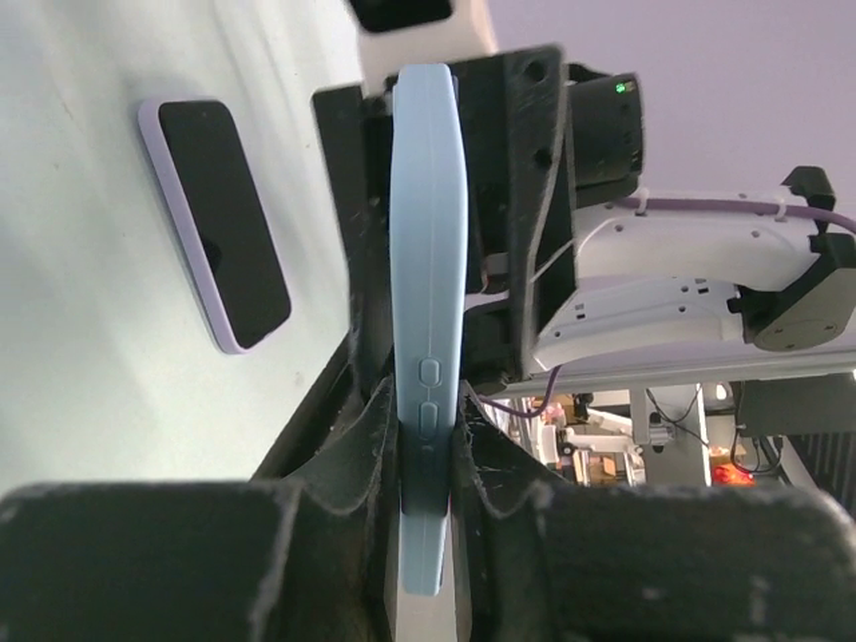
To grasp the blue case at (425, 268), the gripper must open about 0.01 meters.
